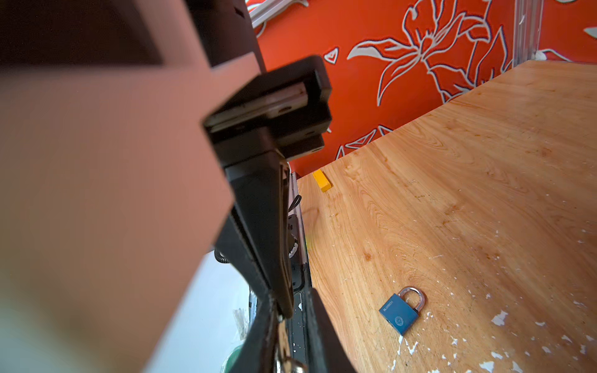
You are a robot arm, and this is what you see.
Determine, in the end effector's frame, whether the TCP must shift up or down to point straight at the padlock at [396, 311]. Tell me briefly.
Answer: Move the gripper down.
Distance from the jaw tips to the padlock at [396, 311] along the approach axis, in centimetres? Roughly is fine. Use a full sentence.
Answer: In the pointing direction, the distance still to close between the jaws and the padlock at [396, 311] is 12 centimetres.
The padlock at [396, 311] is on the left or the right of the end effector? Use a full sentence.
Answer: To center on the padlock at [396, 311], the arm must translate right.
